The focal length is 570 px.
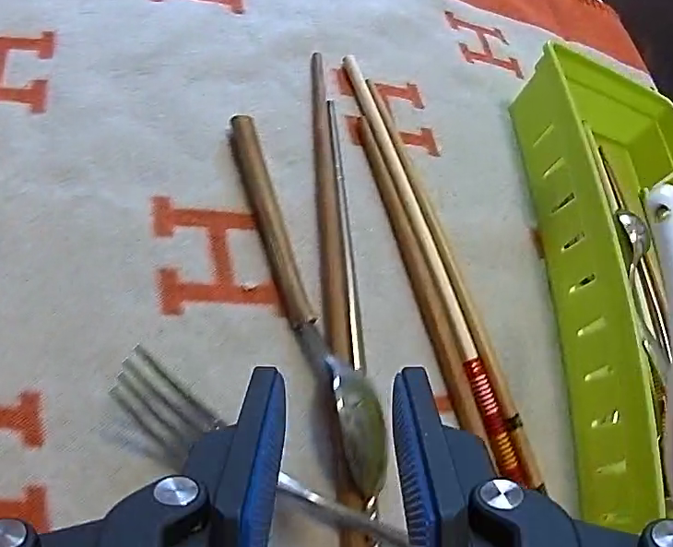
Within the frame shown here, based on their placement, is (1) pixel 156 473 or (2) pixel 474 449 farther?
(1) pixel 156 473

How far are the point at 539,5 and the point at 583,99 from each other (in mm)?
123

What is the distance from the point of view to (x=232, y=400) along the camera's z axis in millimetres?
179

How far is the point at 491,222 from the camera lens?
256mm

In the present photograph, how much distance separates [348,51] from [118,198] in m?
0.140

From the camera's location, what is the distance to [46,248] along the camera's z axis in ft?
0.563

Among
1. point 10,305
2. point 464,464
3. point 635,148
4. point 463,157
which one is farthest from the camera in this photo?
point 635,148

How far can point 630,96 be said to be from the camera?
11.81 inches

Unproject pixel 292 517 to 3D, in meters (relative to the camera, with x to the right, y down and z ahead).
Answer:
(-0.014, 0.079, 0.170)

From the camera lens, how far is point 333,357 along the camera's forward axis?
7.68 inches

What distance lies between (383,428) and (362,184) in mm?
102

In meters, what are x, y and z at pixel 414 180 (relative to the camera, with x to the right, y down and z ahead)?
(0.034, -0.040, 0.241)

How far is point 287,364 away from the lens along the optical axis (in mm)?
191

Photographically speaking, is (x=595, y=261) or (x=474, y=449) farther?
(x=595, y=261)

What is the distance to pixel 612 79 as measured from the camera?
0.950 feet

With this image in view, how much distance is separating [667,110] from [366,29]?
0.200 metres

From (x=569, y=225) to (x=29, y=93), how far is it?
9.41 inches

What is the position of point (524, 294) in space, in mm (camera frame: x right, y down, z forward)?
(85, 10, 247)

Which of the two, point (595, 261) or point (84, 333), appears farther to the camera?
point (595, 261)

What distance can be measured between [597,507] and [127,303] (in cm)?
20.0

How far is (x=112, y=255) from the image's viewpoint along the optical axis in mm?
180

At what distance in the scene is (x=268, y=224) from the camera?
0.205 m

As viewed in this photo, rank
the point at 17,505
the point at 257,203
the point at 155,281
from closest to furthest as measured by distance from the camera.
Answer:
the point at 17,505 < the point at 155,281 < the point at 257,203
